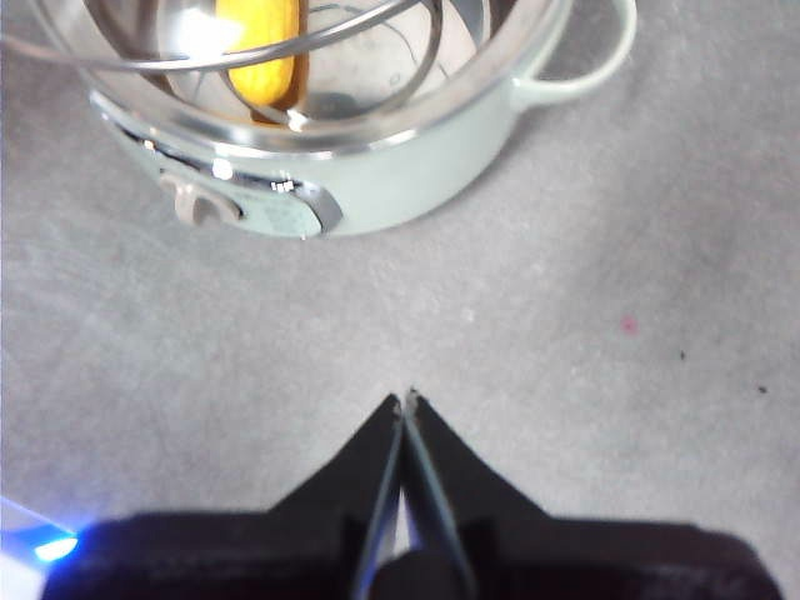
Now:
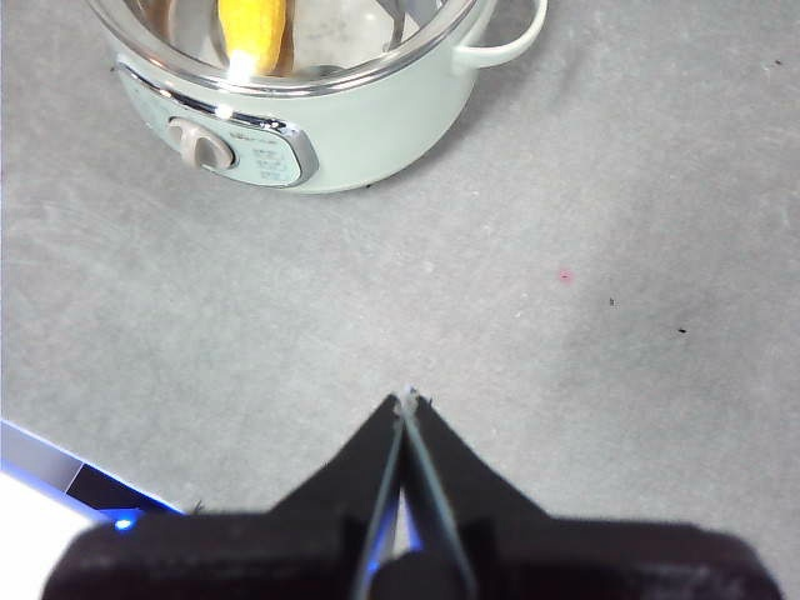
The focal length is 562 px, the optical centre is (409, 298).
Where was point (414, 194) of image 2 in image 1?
[452, 227]
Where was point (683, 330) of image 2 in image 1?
[764, 389]
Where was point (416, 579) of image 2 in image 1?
on the gripper
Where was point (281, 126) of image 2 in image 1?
[298, 186]
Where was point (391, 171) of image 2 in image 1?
[427, 208]
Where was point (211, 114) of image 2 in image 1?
[211, 174]
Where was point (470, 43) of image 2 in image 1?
[535, 73]
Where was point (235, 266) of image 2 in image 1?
[246, 316]
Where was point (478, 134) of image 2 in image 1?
[527, 152]
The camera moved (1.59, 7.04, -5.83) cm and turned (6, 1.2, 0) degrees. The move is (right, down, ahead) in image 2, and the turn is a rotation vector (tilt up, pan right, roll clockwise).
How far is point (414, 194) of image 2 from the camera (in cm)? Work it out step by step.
Same point in image 1: (452, 227)
Lens distortion: small
Corrected for the turn = (452, 227) rotated by (-6, -1.2, 0) degrees = (440, 286)
Disparity in y = 286 − 194 = 92 px
Pixels from centre = 286 − 298 = -12 px
Depth = (focal length × move down − pixels from centre × move ahead) / disparity = (562 × 7.04 − (-12) × (-5.83)) / 92 = (3956.48 − 69.96) / 92 = 3886.52 / 92 = 42.2 cm
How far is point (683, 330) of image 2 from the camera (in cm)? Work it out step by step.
Same point in image 1: (764, 389)
Lens distortion: small
Corrected for the turn = (764, 389) rotated by (-6, -1.2, 0) degrees = (756, 449)
Disparity in y = 449 − 330 = 119 px
Pixels from centre = 449 − 298 = 151 px
Depth = (focal length × move down − pixels from centre × move ahead) / disparity = (562 × 7.04 − 151 × (-5.83)) / 119 = (3956.48 − (-880.33)) / 119 = 4836.81 / 119 = 40.6 cm
